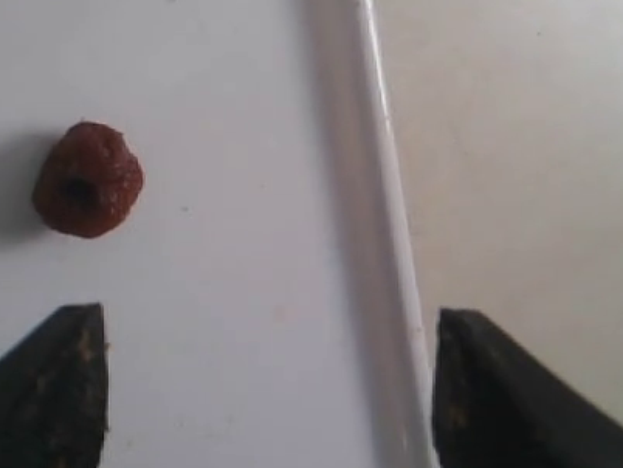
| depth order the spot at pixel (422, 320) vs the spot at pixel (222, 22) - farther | the spot at pixel (422, 320) |
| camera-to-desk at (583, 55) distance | 11 inches |
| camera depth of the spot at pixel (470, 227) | 10 inches |
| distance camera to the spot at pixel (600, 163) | 11 inches |
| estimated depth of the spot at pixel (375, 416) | 10 inches |
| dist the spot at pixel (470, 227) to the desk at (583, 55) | 3 inches |
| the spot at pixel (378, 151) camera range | 9 inches |
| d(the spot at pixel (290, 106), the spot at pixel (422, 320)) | 3 inches |
